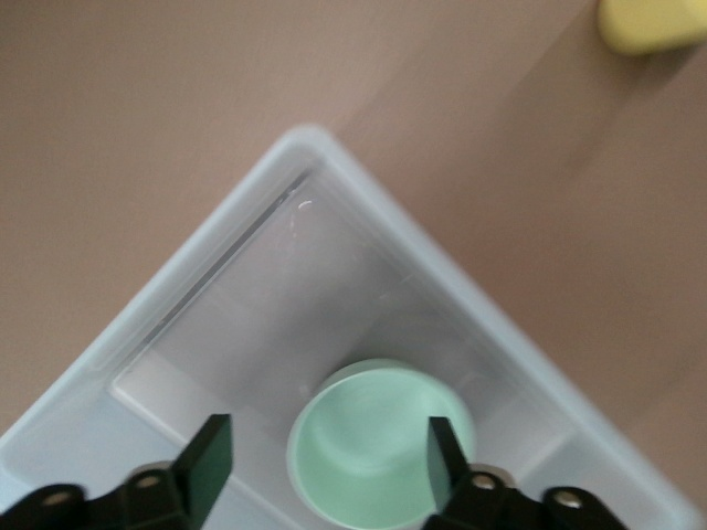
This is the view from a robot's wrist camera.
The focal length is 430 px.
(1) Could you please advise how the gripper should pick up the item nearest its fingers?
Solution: Grip it gently by its sides so that it doesn't get squashed or slip.
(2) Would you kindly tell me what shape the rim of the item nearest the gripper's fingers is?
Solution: Round
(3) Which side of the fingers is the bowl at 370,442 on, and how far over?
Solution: right by 2.1 centimeters
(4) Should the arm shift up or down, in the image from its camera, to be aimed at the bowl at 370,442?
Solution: down
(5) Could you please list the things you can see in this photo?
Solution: Plastic bin, pale green cup or bowl, yellow object, black gripper fingers
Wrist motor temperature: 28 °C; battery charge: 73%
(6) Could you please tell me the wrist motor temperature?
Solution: 28 °C
